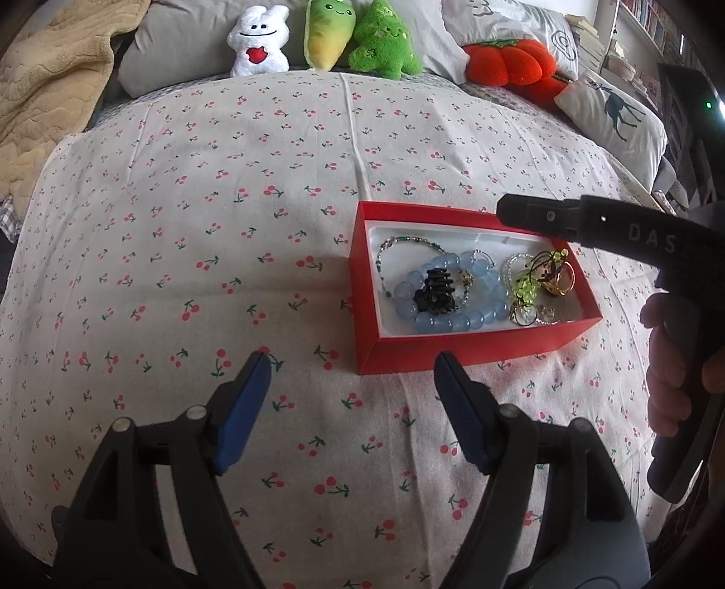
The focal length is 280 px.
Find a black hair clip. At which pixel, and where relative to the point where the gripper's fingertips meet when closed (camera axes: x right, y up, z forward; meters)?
(437, 292), offset (0.045, 0.031, 0.008)

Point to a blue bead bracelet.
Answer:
[480,317]

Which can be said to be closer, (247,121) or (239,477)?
(239,477)

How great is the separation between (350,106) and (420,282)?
284 millimetres

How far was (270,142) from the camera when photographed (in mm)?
280

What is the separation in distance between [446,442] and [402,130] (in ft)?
1.10

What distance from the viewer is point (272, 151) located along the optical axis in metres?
0.28

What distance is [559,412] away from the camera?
0.499ft

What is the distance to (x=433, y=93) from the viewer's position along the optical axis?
0.35 metres

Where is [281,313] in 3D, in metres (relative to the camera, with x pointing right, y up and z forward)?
(-0.044, -0.018, 0.173)

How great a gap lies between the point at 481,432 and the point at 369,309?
8.3 centimetres

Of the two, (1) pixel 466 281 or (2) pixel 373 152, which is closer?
(1) pixel 466 281

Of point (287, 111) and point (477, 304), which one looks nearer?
point (477, 304)

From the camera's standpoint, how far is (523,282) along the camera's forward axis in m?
0.16

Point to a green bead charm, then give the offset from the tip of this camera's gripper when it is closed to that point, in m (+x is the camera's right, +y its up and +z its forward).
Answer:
(528, 290), offset (0.122, 0.031, 0.032)

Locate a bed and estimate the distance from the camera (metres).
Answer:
(271, 181), 0.239 metres

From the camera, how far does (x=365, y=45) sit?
0.40 m

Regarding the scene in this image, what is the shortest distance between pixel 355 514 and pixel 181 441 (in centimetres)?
11.3

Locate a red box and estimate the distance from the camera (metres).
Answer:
[483, 346], 0.142 metres

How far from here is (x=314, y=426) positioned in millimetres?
140

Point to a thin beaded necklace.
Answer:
(405, 238)

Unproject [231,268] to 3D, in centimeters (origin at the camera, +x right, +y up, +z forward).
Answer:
(-8.5, 1.2, 18.7)

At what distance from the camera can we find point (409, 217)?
0.18 m
